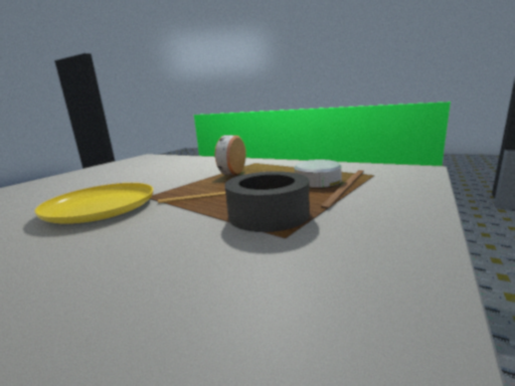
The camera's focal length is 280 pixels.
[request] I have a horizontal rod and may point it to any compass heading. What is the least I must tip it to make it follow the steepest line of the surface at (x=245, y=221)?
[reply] ~90 degrees.
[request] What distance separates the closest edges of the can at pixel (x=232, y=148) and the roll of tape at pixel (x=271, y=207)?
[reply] ~16.0 centimetres.
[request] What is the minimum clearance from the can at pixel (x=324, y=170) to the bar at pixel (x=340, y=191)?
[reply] ~0.7 centimetres.
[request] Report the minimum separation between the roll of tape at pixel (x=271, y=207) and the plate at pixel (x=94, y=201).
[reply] ~14.5 centimetres.
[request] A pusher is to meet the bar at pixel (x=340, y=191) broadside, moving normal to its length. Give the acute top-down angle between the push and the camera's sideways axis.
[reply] ~33 degrees.
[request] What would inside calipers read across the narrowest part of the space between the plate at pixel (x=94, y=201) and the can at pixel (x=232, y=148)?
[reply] ~14.0 centimetres.
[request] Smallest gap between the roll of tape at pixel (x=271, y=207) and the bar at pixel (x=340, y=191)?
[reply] ~2.0 centimetres.
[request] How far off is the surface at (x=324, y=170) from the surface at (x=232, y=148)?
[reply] ~20.5 centimetres.
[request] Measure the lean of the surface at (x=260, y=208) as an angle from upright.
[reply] ~0 degrees.
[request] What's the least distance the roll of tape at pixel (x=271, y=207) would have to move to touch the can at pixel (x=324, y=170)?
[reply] ~7.1 centimetres.
